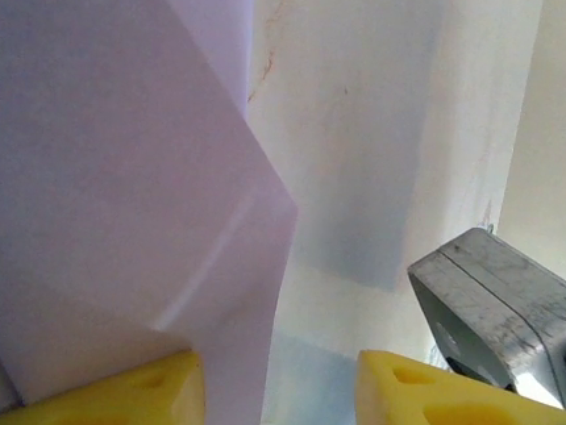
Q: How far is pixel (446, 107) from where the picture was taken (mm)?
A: 265
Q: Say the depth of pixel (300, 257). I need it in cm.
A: 14.7
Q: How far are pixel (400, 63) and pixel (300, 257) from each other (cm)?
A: 8.6
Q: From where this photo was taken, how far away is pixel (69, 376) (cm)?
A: 8.0
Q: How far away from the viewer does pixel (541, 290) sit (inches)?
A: 4.6
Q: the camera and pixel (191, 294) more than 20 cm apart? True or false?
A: false
